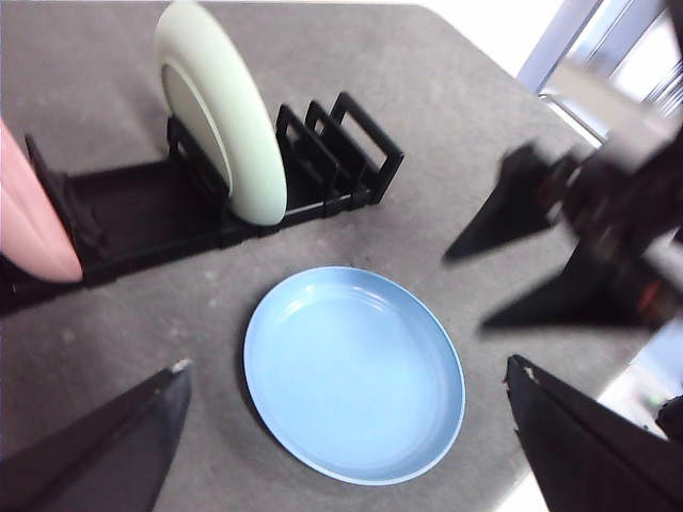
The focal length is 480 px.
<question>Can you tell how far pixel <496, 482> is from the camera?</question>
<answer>421 millimetres.</answer>
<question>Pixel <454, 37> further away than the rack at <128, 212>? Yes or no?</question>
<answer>Yes.</answer>
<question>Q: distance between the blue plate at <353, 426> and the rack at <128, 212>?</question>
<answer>284 millimetres.</answer>
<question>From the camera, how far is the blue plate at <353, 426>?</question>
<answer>401 millimetres.</answer>
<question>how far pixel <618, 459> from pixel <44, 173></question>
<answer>421 millimetres.</answer>
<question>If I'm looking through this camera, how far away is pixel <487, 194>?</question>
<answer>701 millimetres.</answer>
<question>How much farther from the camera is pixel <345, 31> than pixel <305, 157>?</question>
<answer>317 millimetres.</answer>
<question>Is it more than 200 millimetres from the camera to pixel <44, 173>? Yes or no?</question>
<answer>Yes.</answer>
